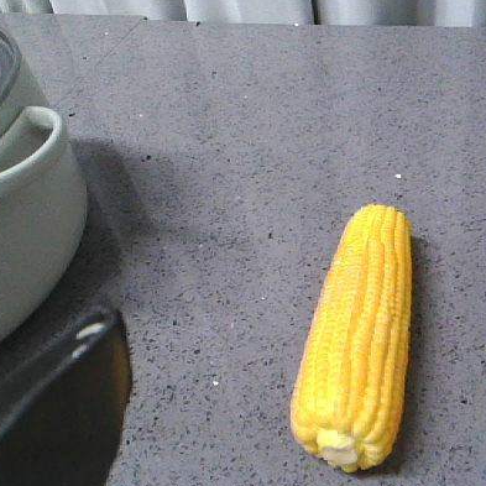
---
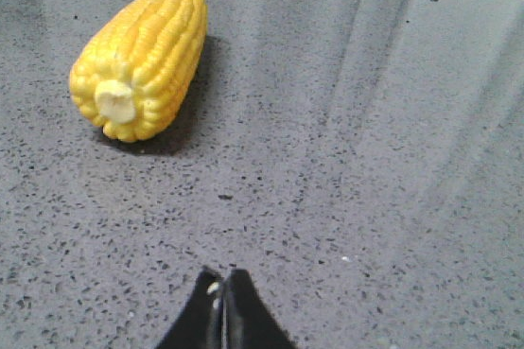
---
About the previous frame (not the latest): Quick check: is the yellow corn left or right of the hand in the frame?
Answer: right
